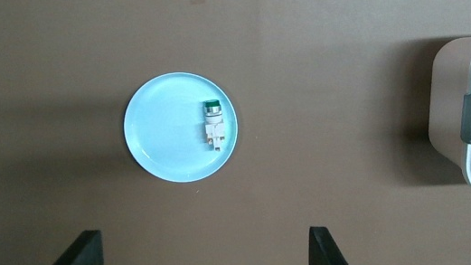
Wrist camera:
Q1. What about the blue plate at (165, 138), within 30 inches of the jaw tips? Reply YES or NO.
A1. YES.

